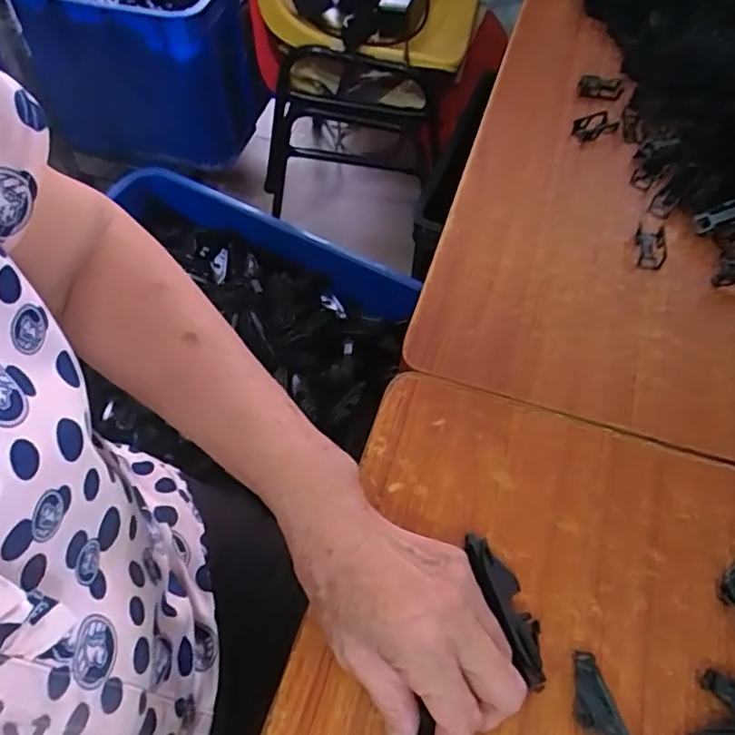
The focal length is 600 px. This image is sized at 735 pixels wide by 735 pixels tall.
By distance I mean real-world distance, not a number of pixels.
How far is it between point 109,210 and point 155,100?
88.6 centimetres

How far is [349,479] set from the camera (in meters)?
0.322

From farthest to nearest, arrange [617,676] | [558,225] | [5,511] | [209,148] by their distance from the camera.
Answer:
[209,148], [558,225], [617,676], [5,511]

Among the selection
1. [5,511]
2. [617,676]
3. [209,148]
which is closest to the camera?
[5,511]

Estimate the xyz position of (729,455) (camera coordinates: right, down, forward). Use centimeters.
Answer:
(23.5, 5.7, 39.2)

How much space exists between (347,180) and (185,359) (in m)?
1.148

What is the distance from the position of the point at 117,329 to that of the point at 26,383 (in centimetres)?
7.4

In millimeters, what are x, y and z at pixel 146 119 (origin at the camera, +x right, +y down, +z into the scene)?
(-411, -462, 1121)

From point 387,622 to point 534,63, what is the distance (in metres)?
0.584

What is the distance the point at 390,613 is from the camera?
27.5 cm

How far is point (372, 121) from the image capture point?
1011mm

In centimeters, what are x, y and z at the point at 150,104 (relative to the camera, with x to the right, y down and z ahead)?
(-39.6, -47.9, 109.6)

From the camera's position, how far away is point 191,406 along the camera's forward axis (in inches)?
12.86

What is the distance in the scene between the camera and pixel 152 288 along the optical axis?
0.329m

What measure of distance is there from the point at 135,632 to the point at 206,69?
3.417 ft

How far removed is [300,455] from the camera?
315mm

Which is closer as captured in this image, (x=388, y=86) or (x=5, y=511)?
(x=5, y=511)

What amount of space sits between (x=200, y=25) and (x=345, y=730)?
1.058 meters

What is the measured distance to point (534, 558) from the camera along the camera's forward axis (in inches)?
13.83

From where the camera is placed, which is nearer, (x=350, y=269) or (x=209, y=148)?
(x=350, y=269)

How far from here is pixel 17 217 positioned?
0.269 meters

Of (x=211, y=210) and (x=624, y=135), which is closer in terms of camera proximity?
(x=624, y=135)

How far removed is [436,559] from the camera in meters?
0.305
